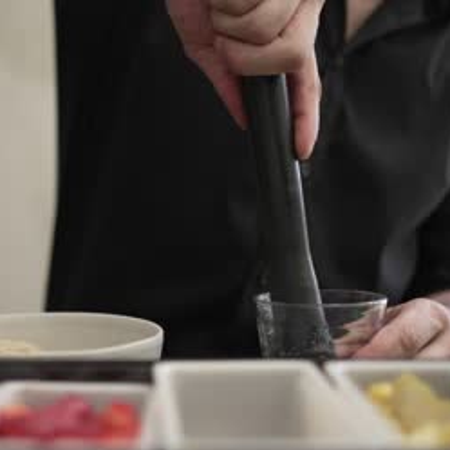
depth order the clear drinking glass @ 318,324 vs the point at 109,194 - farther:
the point at 109,194
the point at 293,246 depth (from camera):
36 inches
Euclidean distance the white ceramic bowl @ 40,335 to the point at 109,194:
16 inches
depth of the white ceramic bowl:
36 inches
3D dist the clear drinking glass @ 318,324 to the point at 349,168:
18 inches
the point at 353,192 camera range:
50 inches
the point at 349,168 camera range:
50 inches
